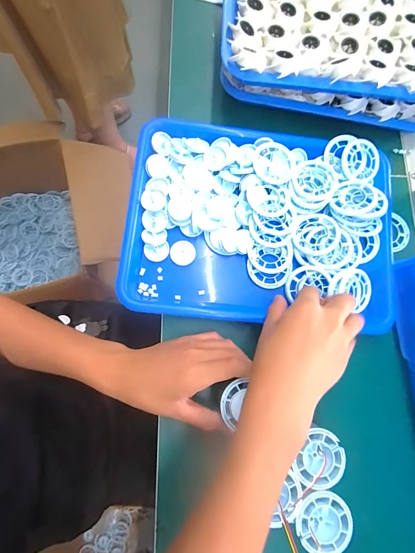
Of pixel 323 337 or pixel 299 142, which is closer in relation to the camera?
pixel 323 337

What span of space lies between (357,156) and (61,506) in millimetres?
658

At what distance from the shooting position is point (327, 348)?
253 millimetres

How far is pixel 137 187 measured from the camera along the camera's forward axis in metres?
0.355

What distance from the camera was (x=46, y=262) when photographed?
37.47 inches

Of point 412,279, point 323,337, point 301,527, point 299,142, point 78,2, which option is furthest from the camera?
point 78,2

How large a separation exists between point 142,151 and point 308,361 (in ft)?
1.013

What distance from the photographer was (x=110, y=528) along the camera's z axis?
0.924m

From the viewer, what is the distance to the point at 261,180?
0.372 meters

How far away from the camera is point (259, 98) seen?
0.396 meters

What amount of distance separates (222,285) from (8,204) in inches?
36.29

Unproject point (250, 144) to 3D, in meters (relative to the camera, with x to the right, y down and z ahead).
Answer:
(0.057, -0.175, 0.384)

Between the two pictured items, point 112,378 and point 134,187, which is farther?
point 134,187

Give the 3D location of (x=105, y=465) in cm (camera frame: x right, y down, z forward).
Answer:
(-16.5, 30.7, 47.0)

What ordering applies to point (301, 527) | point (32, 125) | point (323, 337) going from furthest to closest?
point (32, 125) > point (301, 527) > point (323, 337)

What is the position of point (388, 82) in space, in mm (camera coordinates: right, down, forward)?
(227, -243, 363)

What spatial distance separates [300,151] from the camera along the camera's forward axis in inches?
15.20

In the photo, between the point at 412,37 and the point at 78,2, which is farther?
the point at 78,2

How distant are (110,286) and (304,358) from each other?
27.17 inches

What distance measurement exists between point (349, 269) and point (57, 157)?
2.648 ft

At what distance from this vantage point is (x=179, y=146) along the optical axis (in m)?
0.376

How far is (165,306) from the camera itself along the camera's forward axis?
13.10 inches

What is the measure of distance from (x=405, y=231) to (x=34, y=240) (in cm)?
102.1
